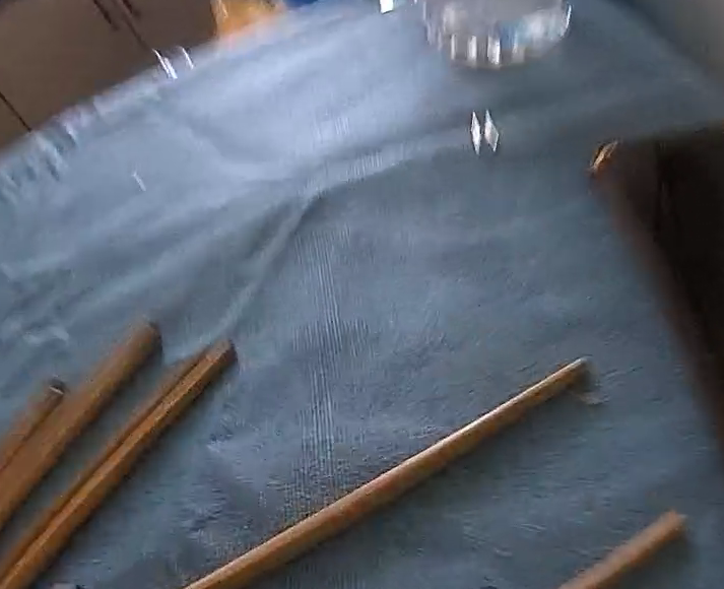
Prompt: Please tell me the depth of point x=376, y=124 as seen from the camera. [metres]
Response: 0.292 m

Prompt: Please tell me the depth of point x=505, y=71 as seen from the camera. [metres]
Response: 0.295 m

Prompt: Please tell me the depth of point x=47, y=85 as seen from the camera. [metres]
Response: 1.295 m

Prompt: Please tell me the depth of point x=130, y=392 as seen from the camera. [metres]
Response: 0.224 m

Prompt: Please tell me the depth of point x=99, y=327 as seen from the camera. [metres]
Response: 0.256 m

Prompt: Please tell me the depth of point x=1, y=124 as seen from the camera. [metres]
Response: 1.334 m

